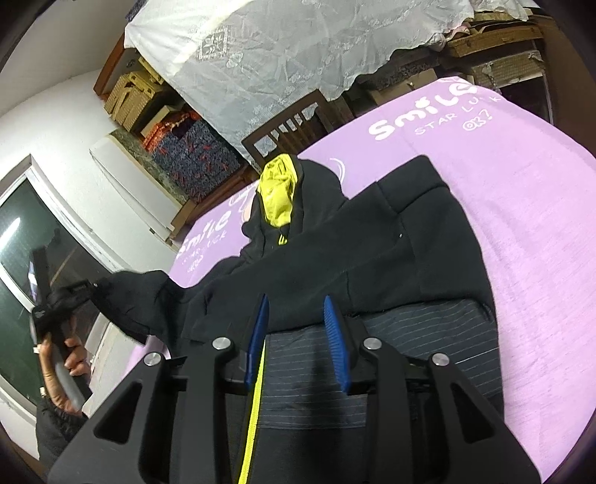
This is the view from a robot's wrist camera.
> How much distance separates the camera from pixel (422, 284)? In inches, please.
About 5.3 inches.
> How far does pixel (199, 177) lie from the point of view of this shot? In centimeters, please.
About 132.1 centimeters.
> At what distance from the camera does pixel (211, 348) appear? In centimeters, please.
About 7.4 centimeters.
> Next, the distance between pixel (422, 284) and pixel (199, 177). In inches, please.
About 57.1 inches.
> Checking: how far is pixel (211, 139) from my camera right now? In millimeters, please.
About 1135 millimeters.
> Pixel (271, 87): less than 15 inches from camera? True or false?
False.
